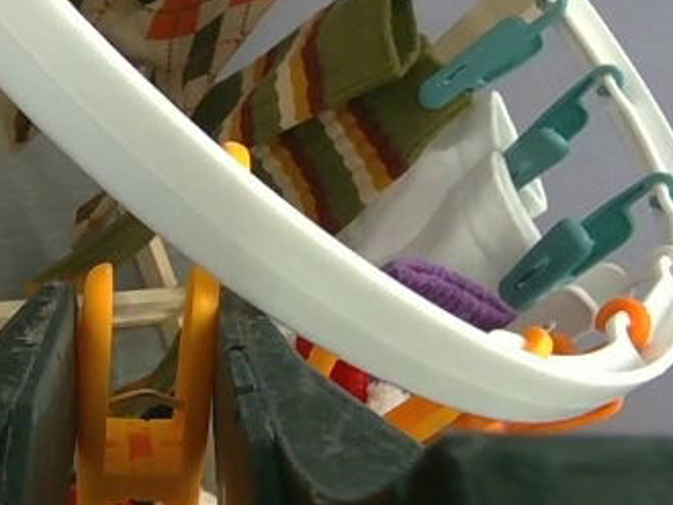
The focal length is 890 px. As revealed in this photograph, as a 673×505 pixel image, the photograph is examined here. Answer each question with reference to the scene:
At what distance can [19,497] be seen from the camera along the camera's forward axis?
82 mm

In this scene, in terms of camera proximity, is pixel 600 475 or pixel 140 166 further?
pixel 140 166

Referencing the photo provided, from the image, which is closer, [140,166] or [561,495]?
[561,495]

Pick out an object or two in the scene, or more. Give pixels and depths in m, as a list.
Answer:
- orange clip peg [148, 430]: 0.135 m

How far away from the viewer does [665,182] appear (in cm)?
34.0

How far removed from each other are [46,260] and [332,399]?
1.969ft

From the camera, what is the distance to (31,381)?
0.098 meters

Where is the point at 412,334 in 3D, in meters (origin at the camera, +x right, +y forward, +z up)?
(0.010, 0.139, -0.012)

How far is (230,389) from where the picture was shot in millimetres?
104

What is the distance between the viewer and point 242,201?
120 mm

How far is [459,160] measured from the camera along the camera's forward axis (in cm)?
33.1

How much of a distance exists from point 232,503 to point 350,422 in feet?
0.076

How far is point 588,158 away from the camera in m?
0.697

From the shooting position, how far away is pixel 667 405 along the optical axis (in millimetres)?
683

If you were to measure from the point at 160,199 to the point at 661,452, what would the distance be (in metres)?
0.089

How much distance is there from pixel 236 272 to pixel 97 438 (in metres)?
0.035

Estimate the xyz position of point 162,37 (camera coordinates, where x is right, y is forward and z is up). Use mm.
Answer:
(-102, 504, 126)
